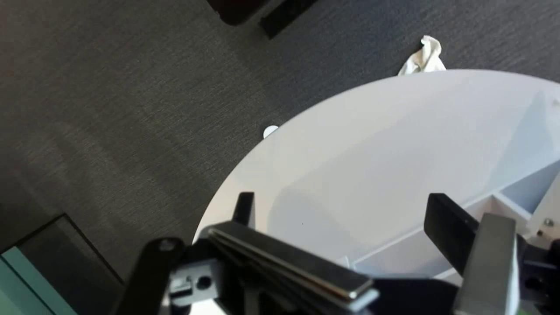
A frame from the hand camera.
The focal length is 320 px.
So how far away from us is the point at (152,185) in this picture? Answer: Roughly 144.3 centimeters.
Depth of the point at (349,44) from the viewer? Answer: I'd say 118.7 centimeters.
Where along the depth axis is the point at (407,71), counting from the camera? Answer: 119.3 centimeters from the camera.
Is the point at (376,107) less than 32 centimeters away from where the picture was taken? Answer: No.
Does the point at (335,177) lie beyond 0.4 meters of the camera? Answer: Yes.
